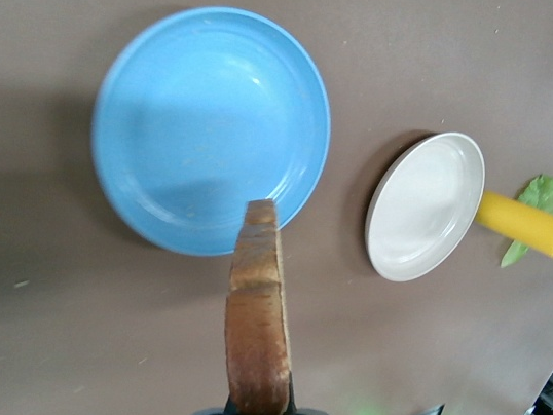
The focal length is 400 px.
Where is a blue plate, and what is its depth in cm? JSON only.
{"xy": [211, 111], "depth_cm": 32.6}
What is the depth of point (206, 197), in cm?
35.7
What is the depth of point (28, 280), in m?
0.316
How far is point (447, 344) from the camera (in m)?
0.765
